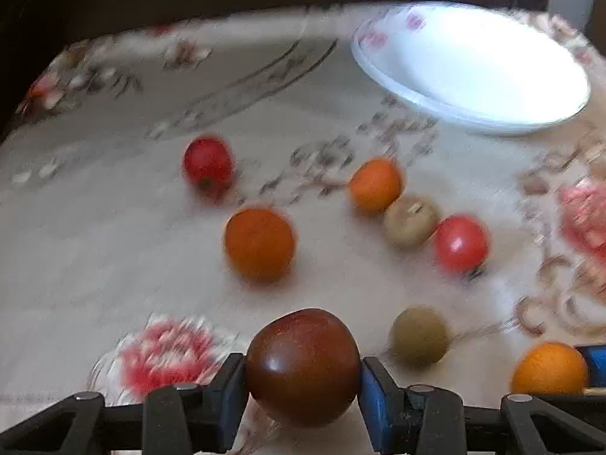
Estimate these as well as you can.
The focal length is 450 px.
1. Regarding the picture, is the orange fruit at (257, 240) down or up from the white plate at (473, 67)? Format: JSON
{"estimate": "down"}
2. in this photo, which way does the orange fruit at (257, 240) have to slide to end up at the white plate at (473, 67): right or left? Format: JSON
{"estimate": "right"}
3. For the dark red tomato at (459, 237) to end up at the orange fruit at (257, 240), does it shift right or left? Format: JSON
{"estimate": "left"}
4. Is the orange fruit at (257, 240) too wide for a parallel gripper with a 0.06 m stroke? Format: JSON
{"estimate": false}
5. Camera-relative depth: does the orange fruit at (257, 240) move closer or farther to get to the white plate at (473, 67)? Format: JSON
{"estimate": "farther"}
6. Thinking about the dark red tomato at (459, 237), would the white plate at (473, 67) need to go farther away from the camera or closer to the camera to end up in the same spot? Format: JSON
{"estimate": "closer"}
